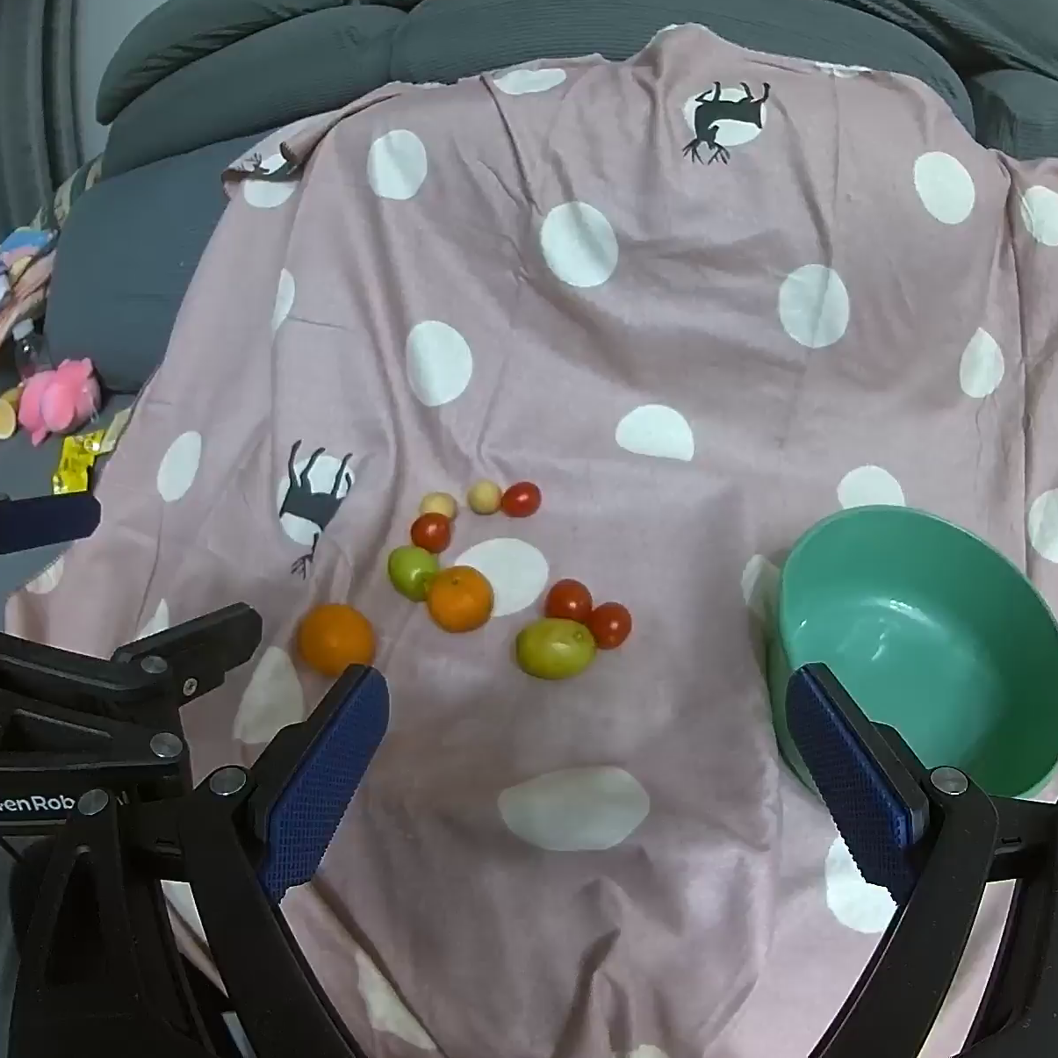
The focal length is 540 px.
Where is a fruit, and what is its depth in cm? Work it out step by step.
Pixel: (553, 647)
Opposite edges: (514, 648), (596, 648)
Apparent size = 596 − 514 = 82 px
True size ≈ 4.7 cm
Distance = focal length × true size ÷ apparent size = 540 × 4.7 ÷ 82 = 31.0 cm
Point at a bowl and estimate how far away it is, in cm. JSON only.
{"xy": [926, 645], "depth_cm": 32.3}
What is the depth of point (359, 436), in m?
0.40
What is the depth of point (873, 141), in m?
0.33
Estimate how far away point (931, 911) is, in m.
0.04
